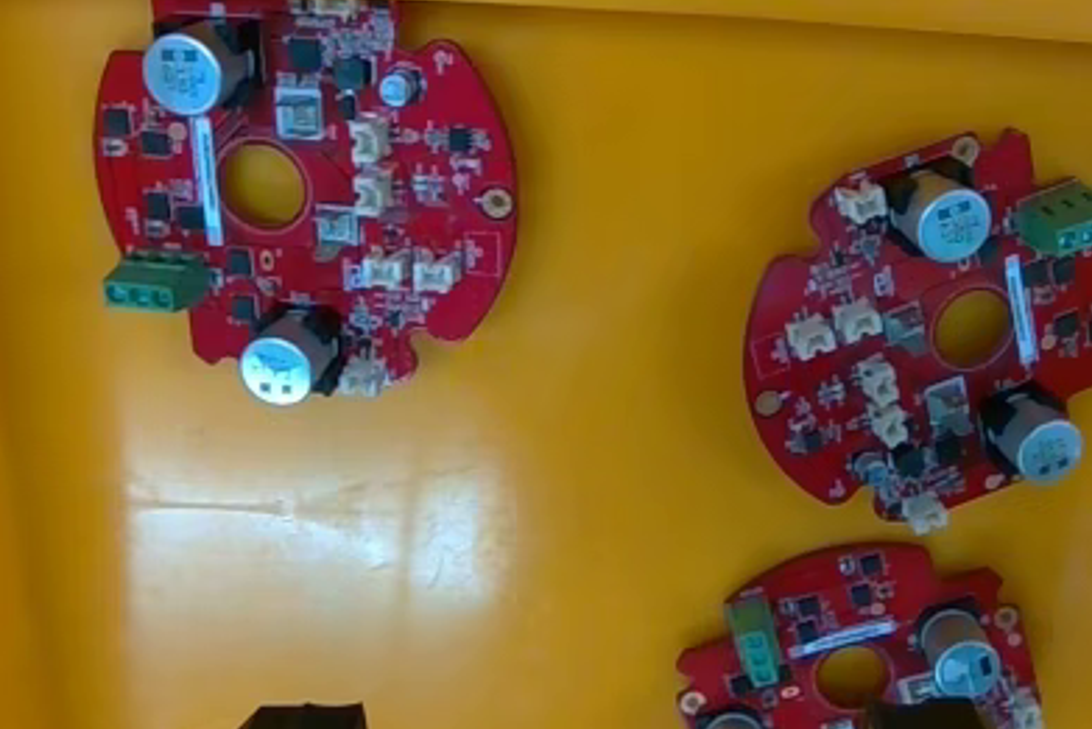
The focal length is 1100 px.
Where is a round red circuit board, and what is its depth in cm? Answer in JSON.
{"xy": [830, 361], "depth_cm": 24.3}
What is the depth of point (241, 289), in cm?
23.7
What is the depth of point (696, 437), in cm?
26.3
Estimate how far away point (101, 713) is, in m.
0.290
